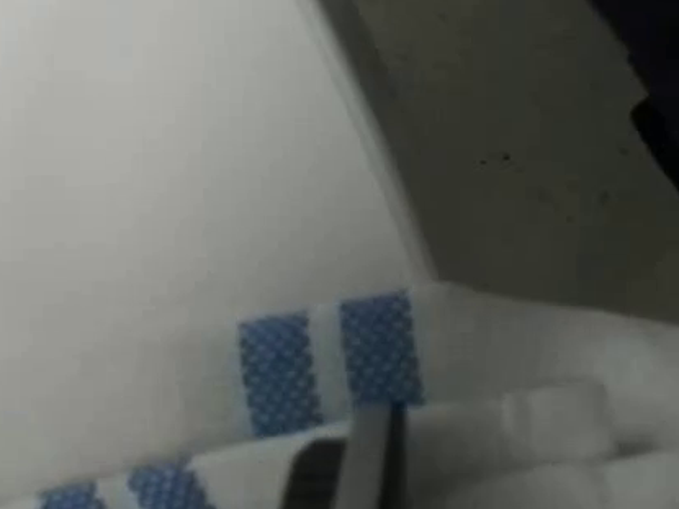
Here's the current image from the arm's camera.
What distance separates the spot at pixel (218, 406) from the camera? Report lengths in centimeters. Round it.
About 18 cm from the camera.
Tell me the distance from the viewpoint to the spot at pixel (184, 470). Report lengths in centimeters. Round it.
I'd say 18 cm.
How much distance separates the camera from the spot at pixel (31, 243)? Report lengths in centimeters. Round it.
Estimated at 20 cm.
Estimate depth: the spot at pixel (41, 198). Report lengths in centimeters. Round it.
20 cm, roughly.
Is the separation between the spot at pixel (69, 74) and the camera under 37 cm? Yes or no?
yes
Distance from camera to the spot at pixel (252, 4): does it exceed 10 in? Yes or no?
no
